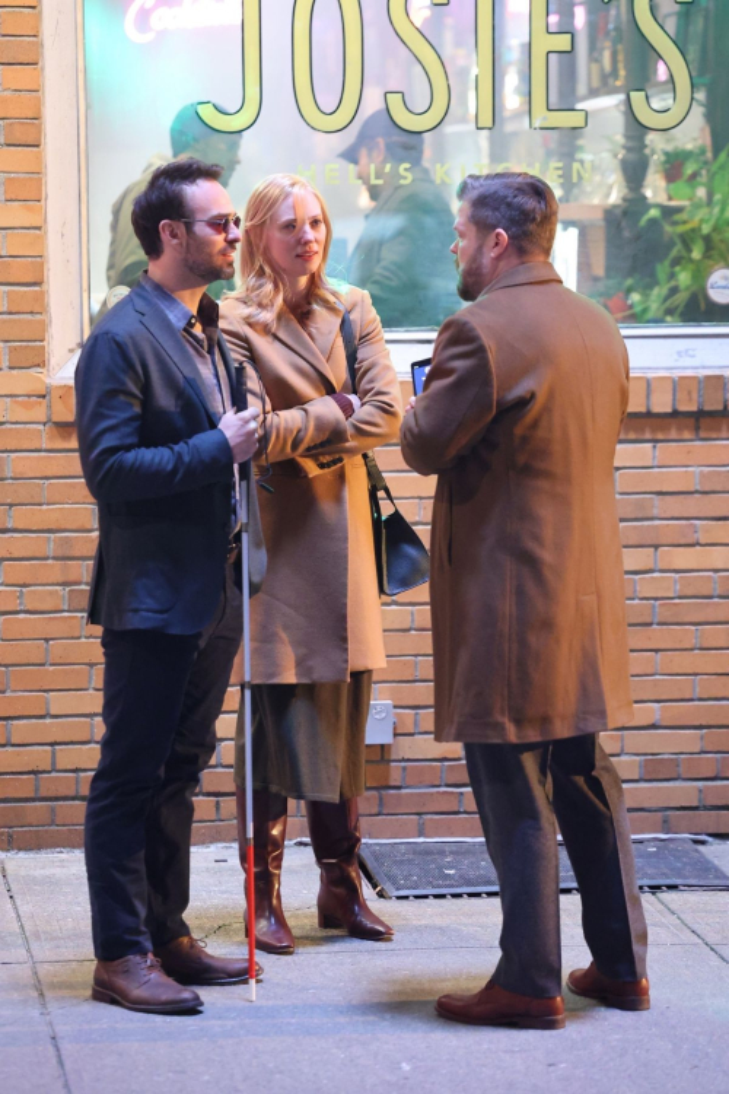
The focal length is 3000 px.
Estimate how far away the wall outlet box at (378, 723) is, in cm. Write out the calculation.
Edge pixels: (382, 700), (379, 745)
Real span ~ 16.4 cm
Span in pixels = sqrt((382 - 379)**2 + (745 - 700)**2) = 45 px
Distance from the camera = focal length * real span / span in pixels = 3000 * 16.4 / 45 = 1093.3 cm
